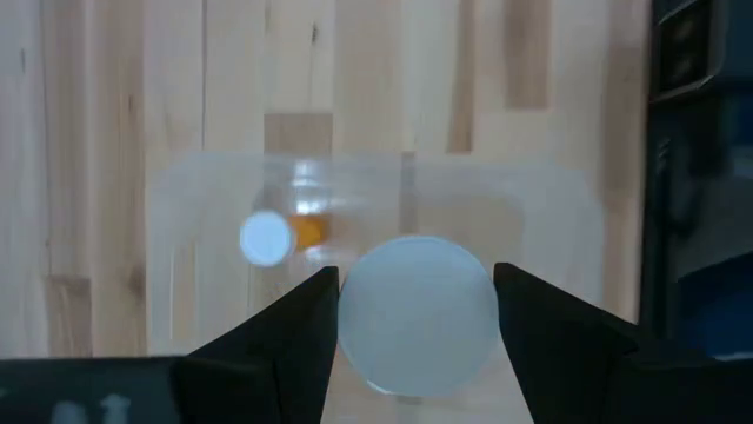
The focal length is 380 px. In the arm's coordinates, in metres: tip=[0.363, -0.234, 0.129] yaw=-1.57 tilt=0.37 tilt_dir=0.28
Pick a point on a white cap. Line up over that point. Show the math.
White cap: pixel (413, 309)
Spot straight below the gripper: (415, 282)
Error right in the image: about 0.000 m
Error up in the image: about -0.006 m
Image right, in the arm's axes = (cos(yaw), sin(yaw)) = (cos(-1.57), sin(-1.57)) = (0.001, -1.000)
Image up, in the arm's axes = (-sin(yaw), cos(yaw)) = (1.000, 0.001)
Move = error right * image right + error up * image up = 0.000 * (0.001, -1.000) + (-0.006) * (1.000, 0.001) = (-0.006, 0.000) m
Goal = tip + move = (0.363, -0.234) + (-0.006, 0.000) = (0.357, -0.234) m
Length of the move = sqrt((-0.006)^2 + 0.000^2) = 0.006 m
Lined up already (within 0.02 m)? 0.006 < 0.02, so yes
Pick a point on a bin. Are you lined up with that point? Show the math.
Bin: pixel (188, 212)
Spot straight below the gripper: (415, 282)
Error right in the image: about -0.154 m
Error up in the image: about 0.022 m
Image right, in the arm's axes = (cos(yaw), sin(yaw)) = (cos(-1.57), sin(-1.57)) = (0.001, -1.000)
Image up, in the arm's axes = (-sin(yaw), cos(yaw)) = (1.000, 0.001)
Move = error right * image right + error up * image up = -0.154 * (0.001, -1.000) + 0.022 * (1.000, 0.001) = (0.022, 0.154) m
Goal = tip + move = (0.363, -0.234) + (0.022, 0.154) = (0.385, -0.080) m
Length of the move = sqrt(0.022^2 + 0.154^2) = 0.156 m
Lined up (within 0.02 m)? 0.156 >= 0.02, so no
